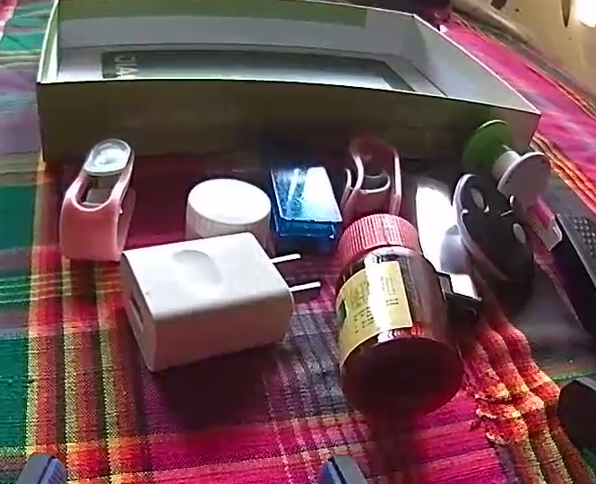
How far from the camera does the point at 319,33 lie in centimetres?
35.6

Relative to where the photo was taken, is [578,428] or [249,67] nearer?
[578,428]

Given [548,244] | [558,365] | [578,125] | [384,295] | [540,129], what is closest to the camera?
[384,295]

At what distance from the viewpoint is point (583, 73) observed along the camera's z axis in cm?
64.1

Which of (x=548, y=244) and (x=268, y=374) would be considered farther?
(x=548, y=244)

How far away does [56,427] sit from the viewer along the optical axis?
121 millimetres

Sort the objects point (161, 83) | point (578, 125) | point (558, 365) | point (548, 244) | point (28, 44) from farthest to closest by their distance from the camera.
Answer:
point (578, 125)
point (28, 44)
point (548, 244)
point (161, 83)
point (558, 365)

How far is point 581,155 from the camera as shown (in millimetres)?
337

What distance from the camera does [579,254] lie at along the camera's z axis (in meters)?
0.197

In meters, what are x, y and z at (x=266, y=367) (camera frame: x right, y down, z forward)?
(-0.008, 0.035, 0.149)

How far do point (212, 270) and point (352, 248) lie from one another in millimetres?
42

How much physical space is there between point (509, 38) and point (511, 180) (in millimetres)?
448

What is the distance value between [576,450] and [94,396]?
144mm

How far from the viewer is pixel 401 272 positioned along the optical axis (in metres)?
0.145

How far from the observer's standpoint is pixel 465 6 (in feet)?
2.045

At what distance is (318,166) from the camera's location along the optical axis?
0.210 meters

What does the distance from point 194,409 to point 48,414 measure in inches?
1.48

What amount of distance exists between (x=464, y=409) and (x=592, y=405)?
41 mm

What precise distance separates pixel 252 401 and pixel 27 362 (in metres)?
0.063

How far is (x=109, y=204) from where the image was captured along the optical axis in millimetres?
161

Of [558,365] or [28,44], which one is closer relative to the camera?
[558,365]

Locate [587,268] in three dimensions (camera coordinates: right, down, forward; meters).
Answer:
(0.111, 0.006, 0.191)

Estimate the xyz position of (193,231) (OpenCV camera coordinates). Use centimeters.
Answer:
(-3.3, -0.3, 17.3)
